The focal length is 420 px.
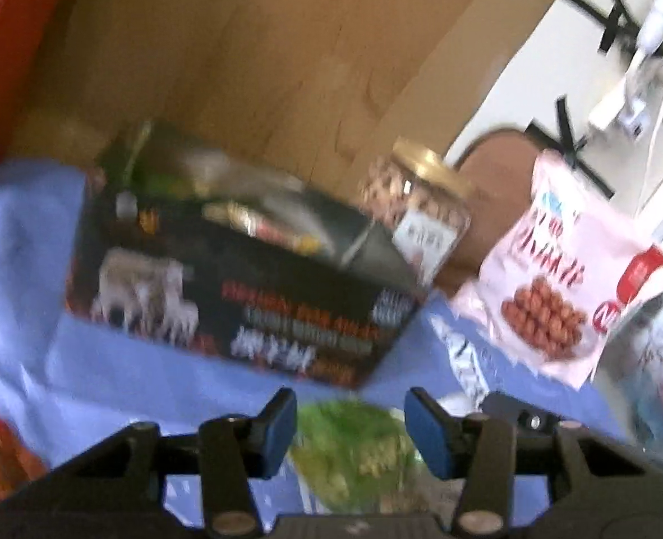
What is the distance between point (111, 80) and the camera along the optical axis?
303 millimetres

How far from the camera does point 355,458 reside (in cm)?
20.4

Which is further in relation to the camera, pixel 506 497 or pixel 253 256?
pixel 253 256

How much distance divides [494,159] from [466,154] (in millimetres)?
35

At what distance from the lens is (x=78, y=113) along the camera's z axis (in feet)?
1.004

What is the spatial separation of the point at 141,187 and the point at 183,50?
0.206m

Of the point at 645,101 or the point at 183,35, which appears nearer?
the point at 183,35

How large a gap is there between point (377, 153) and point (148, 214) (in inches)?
11.35

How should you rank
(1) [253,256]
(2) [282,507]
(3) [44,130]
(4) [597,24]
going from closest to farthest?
1. (2) [282,507]
2. (1) [253,256]
3. (3) [44,130]
4. (4) [597,24]

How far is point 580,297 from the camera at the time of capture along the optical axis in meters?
0.423

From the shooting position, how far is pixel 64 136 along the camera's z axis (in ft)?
1.014

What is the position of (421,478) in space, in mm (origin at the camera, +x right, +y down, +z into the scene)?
(52, 122, 219)

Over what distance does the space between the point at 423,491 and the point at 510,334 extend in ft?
1.028

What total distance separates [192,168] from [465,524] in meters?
0.289

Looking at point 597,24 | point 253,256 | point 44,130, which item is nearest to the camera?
point 253,256

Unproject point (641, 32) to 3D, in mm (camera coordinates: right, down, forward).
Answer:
(321, -262, 297)

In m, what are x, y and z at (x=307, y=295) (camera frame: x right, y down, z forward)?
(-0.013, 0.013, 0.222)

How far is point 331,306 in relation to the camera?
0.230 meters

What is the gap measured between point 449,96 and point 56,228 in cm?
37.4

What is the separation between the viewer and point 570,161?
471 millimetres

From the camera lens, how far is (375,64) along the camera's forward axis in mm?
357

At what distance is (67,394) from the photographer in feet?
0.509

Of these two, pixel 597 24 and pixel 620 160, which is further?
pixel 620 160
